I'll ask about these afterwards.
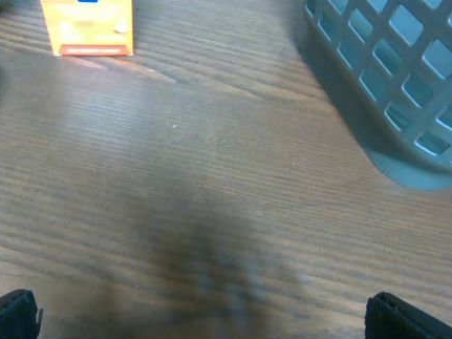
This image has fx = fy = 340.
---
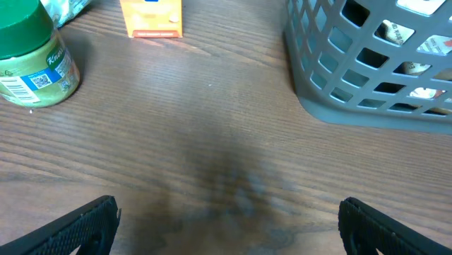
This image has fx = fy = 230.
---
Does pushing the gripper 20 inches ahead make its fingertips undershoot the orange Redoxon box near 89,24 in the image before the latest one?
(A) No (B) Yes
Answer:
(A) No
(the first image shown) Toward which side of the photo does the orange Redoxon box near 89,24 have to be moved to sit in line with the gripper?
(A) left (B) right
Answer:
(B) right
